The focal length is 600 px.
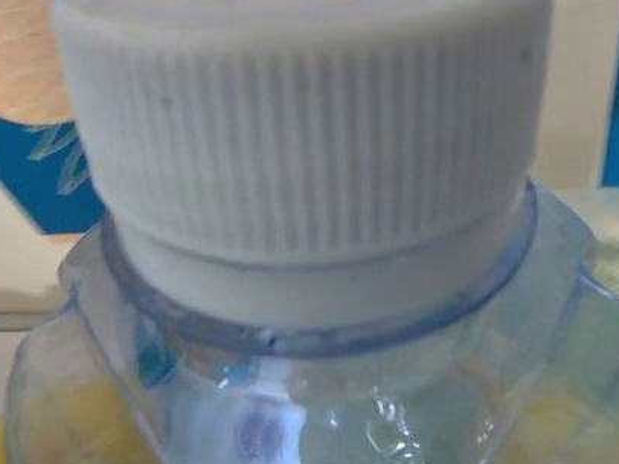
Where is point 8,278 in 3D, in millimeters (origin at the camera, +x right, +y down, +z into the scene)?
(-355, 54, 716)

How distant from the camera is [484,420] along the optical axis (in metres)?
0.074

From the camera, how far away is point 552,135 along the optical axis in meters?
0.435

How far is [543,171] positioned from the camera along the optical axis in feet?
1.532

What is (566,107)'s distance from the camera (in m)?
0.413

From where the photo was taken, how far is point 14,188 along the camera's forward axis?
579 millimetres

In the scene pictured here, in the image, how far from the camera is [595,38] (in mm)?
368

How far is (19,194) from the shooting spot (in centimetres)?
58.7

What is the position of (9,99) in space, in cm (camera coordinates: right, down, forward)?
(-24.6, -10.8, 48.6)

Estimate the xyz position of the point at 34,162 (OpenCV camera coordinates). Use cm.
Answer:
(-25.0, -6.3, 54.4)

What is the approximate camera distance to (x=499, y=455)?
2.63 inches

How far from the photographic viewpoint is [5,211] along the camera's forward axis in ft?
2.006
